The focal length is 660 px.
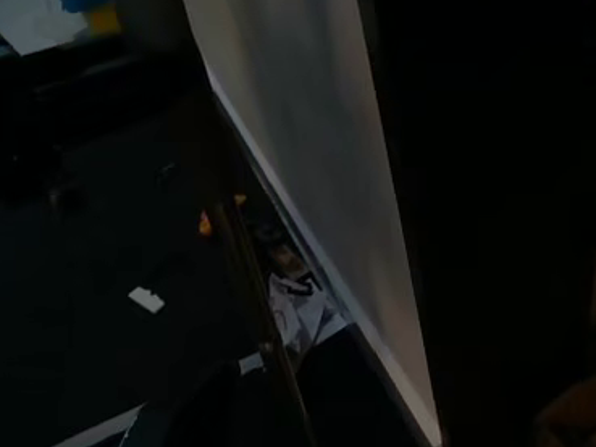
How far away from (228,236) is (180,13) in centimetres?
15.2

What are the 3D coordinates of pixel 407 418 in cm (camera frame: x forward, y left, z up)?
(82.5, -14.3, -25.5)

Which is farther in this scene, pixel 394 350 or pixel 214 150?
pixel 394 350

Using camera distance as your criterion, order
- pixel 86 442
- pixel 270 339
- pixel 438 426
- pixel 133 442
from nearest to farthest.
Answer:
pixel 133 442 < pixel 270 339 < pixel 438 426 < pixel 86 442

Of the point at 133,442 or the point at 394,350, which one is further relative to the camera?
the point at 394,350

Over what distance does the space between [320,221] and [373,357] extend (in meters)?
0.202

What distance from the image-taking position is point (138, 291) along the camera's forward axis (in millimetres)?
1202

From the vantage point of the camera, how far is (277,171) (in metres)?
1.121

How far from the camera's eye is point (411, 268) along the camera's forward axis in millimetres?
541

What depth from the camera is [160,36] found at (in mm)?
298

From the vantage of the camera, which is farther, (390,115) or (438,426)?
(438,426)

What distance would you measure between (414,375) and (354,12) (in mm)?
431

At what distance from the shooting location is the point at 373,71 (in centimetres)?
43.5

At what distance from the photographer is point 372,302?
78.7 cm

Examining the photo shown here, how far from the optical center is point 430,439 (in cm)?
74.8

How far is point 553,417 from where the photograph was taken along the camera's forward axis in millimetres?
647

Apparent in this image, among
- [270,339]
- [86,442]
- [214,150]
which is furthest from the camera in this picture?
[86,442]

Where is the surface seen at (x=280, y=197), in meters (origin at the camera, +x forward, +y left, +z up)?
(1.174, 0.029, 0.044)

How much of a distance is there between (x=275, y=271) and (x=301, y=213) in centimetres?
12.9

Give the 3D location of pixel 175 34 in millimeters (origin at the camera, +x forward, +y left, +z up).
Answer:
(301, 53, 83)

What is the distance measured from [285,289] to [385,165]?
1.946 feet

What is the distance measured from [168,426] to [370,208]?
1.691 ft

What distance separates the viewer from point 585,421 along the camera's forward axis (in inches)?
26.55
